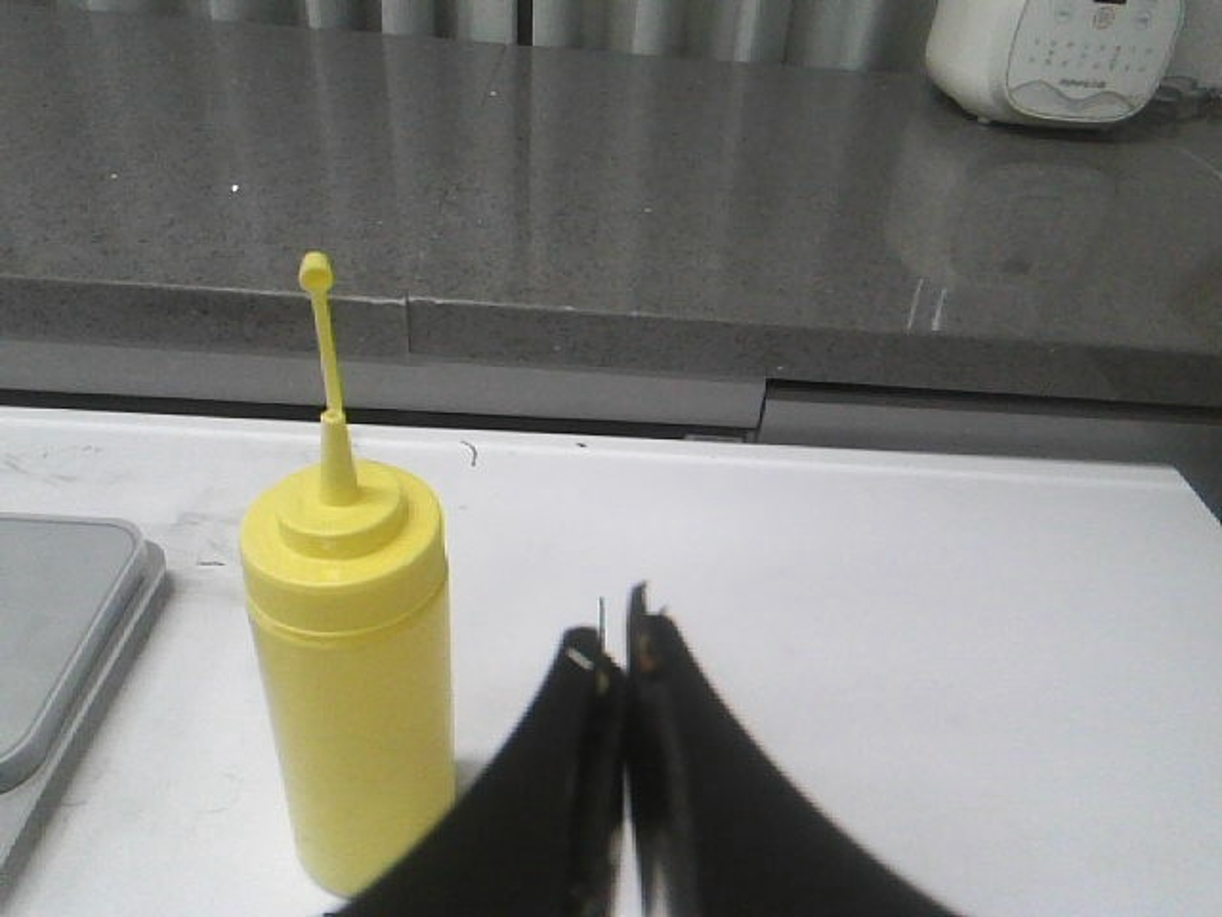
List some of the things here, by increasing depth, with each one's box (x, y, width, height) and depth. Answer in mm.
yellow squeeze bottle: [241, 252, 213, 644], 276 mm
gray metal tray: [0, 514, 166, 388], 422 mm

